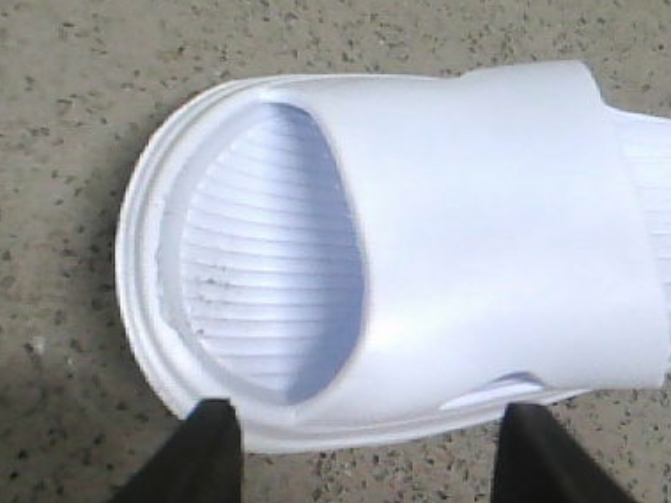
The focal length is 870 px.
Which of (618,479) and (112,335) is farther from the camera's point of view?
(618,479)

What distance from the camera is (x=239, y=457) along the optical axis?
10.6 centimetres

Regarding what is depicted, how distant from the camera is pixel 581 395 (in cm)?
26.5

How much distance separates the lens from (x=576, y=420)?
26.2 centimetres

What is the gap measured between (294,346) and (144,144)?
69 millimetres

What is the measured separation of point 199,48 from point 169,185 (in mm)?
65

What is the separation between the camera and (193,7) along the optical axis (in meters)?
0.244

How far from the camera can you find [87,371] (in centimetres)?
20.2

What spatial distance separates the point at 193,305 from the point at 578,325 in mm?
89

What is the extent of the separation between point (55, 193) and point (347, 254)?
7.1 centimetres

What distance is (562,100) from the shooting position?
22.7 centimetres

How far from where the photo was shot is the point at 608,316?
20.6cm

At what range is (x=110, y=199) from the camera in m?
0.216

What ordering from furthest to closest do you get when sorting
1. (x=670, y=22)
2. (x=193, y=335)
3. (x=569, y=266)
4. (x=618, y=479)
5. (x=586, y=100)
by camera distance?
(x=670, y=22)
(x=618, y=479)
(x=586, y=100)
(x=569, y=266)
(x=193, y=335)

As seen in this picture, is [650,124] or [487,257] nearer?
[487,257]

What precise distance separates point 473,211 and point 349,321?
0.039 meters

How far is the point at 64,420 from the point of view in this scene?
196mm

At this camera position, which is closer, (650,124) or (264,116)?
(264,116)

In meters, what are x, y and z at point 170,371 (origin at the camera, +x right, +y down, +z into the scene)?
(-0.033, 0.024, 0.180)

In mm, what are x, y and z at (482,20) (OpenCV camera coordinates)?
(51, -80, 296)

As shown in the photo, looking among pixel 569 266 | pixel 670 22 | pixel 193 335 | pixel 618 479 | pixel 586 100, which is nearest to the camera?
pixel 193 335

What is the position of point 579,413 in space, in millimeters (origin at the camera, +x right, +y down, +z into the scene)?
(74, 49, 263)

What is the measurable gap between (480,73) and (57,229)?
11.5 cm
